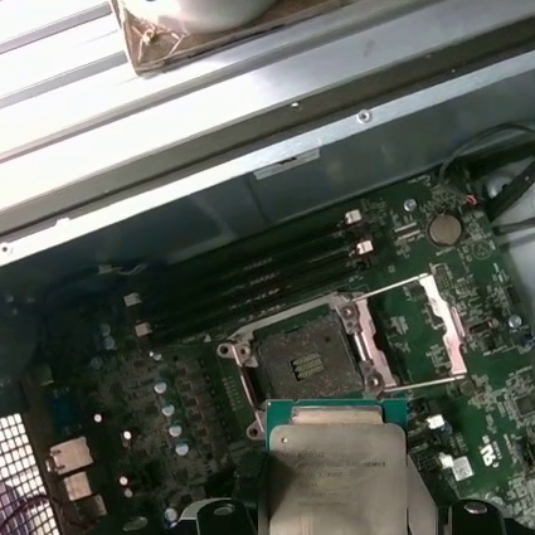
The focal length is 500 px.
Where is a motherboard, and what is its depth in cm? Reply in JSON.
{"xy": [379, 295], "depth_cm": 32.4}
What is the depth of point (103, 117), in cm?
35.9
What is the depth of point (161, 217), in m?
0.239
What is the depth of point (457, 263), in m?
0.324
